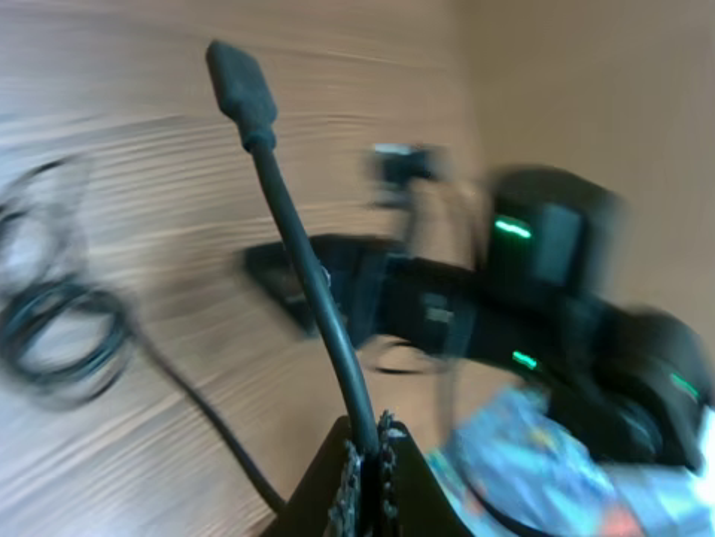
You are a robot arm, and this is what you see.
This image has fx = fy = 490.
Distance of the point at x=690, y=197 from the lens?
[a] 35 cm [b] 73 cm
[b]

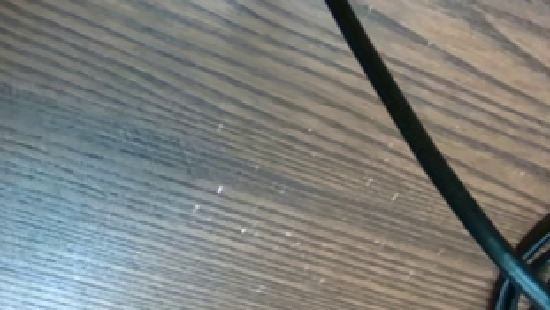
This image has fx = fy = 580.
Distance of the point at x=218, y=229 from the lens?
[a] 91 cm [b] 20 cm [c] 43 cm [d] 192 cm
[b]

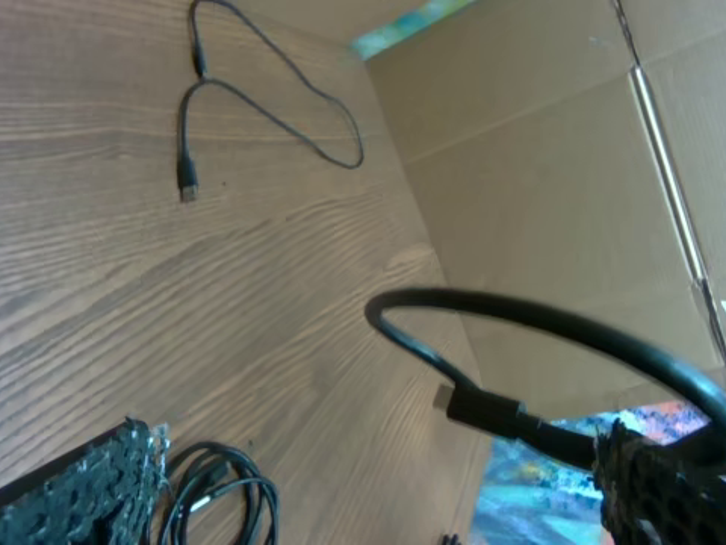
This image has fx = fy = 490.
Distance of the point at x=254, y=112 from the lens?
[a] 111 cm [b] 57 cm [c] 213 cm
[b]

